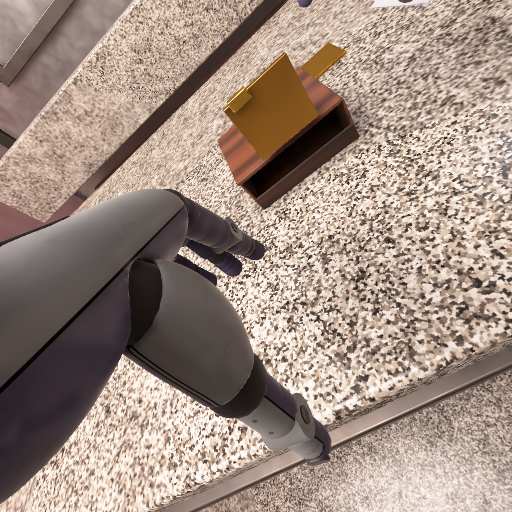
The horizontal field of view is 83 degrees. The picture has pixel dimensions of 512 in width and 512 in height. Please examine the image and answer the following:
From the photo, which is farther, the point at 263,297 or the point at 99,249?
the point at 263,297

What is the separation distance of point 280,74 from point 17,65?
1.149 metres

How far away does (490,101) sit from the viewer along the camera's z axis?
0.338m

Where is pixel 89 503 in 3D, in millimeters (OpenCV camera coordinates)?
(-236, 351, 411)

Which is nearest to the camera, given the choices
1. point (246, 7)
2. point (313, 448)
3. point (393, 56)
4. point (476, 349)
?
point (313, 448)

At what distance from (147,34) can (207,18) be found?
7.68 inches

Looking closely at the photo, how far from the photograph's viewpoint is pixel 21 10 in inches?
35.81

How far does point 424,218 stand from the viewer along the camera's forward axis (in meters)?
0.320

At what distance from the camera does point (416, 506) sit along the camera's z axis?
0.784m

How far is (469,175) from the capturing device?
313 millimetres

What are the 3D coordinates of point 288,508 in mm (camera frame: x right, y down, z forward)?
(106, 827, 950)

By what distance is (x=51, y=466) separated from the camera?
1.626 ft

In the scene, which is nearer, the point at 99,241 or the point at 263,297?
the point at 99,241

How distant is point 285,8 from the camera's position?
2.649 ft

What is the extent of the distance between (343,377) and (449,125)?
32.4cm

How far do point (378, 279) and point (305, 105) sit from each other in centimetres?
22.6

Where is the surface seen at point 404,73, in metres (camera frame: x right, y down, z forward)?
(0.223, -0.274, 0.436)

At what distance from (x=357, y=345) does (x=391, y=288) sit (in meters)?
0.070

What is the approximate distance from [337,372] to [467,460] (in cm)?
78.9

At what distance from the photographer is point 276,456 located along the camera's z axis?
33.7 centimetres

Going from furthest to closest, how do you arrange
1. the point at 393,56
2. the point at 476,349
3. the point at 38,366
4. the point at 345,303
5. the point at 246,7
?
1. the point at 246,7
2. the point at 393,56
3. the point at 345,303
4. the point at 476,349
5. the point at 38,366

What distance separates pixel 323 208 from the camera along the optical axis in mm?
409

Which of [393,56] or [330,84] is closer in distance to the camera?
[393,56]
